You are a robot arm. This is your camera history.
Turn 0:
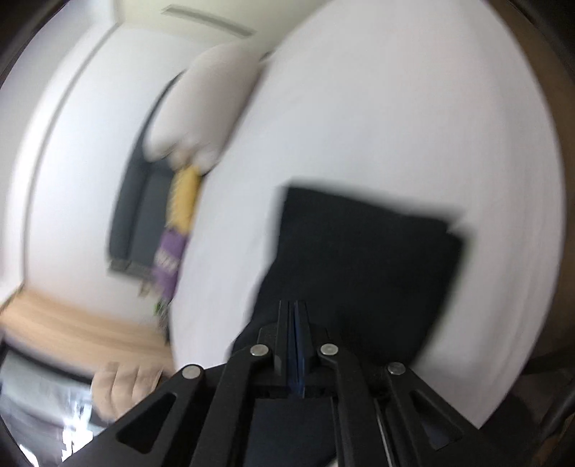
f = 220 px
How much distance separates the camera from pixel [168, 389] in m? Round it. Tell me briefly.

Depth: 0.05 meters.

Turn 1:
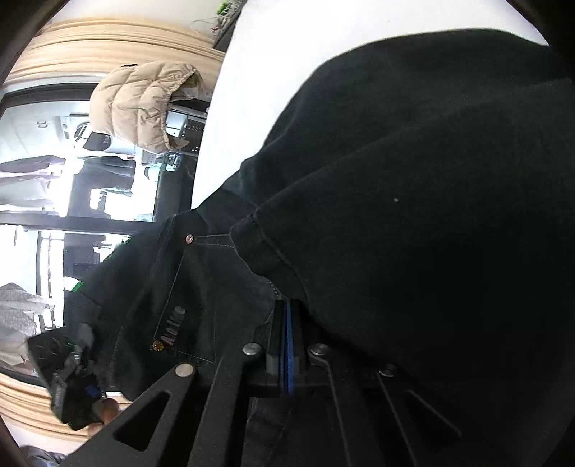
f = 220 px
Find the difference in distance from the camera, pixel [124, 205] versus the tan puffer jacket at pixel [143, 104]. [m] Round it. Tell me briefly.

The gap is 1.29 meters.

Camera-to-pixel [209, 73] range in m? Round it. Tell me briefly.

Roughly 1.06 meters from the viewpoint.

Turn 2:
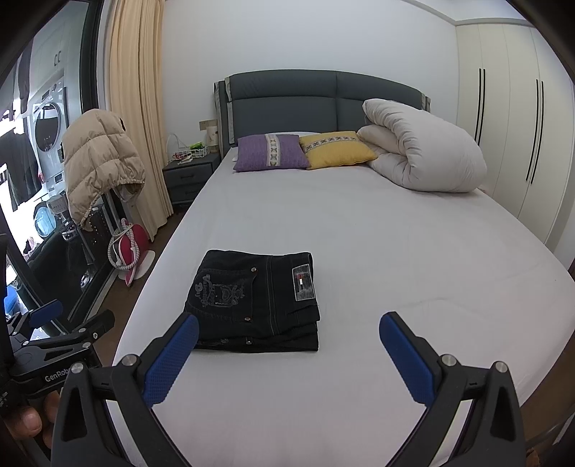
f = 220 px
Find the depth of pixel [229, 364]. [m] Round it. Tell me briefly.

Around 0.32 meters.

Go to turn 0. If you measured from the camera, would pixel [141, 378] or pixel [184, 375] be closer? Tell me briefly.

Pixel [184, 375], I think.

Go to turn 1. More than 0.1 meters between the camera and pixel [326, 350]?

No

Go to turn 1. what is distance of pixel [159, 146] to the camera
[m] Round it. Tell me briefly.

Depth: 0.96 meters.

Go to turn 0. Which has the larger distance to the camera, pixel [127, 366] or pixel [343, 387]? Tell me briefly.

I think pixel [127, 366].

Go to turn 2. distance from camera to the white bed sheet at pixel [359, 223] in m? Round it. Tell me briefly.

The depth is 0.68 meters.

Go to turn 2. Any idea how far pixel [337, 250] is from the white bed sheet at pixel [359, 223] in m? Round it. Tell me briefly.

~0.17 meters

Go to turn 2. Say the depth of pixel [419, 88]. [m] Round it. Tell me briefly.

Maybe 1.47 meters.

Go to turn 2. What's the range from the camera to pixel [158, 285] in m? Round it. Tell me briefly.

0.45 meters from the camera.

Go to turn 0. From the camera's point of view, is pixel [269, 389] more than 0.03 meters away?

Yes

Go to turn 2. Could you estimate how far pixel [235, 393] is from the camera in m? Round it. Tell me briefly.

Roughly 0.28 meters from the viewpoint.

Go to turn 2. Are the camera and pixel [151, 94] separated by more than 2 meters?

No

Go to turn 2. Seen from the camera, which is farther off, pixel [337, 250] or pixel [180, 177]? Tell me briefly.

Pixel [180, 177] sits farther back.

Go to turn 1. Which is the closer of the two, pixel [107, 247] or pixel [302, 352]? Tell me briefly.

Looks like pixel [302, 352].

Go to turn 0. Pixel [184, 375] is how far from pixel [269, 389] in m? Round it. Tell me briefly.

Approximately 0.03 meters.

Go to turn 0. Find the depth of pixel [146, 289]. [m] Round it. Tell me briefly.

Close to 1.86 meters.

